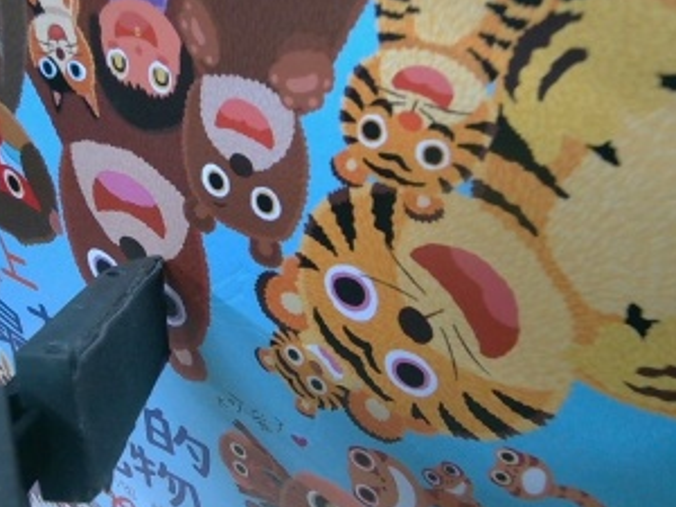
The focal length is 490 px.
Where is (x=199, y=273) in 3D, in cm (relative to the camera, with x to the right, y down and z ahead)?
(-2.7, 0.4, 9.4)

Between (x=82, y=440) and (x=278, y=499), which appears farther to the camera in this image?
(x=278, y=499)

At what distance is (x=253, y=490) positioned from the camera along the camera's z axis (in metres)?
0.129

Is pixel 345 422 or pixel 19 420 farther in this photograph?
pixel 345 422

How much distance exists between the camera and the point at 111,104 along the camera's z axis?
8.5cm

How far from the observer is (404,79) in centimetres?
6.2

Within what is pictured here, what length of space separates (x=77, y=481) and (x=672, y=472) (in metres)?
0.083

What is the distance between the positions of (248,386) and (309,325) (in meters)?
0.026

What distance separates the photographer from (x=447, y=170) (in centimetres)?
6.5

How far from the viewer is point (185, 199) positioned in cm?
8.7

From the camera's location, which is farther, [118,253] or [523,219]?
[118,253]

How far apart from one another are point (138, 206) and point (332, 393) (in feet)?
0.171

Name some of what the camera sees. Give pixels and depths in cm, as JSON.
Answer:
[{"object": "tiger-and-bear cover", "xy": [454, 267], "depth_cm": 7.0}]

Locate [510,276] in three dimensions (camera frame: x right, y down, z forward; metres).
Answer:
(0.023, 0.003, 0.067)

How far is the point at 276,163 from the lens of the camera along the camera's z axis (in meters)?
0.075

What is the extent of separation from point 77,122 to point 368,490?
0.304 feet

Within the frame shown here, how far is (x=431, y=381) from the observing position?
8.0cm

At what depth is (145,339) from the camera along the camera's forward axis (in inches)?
3.49
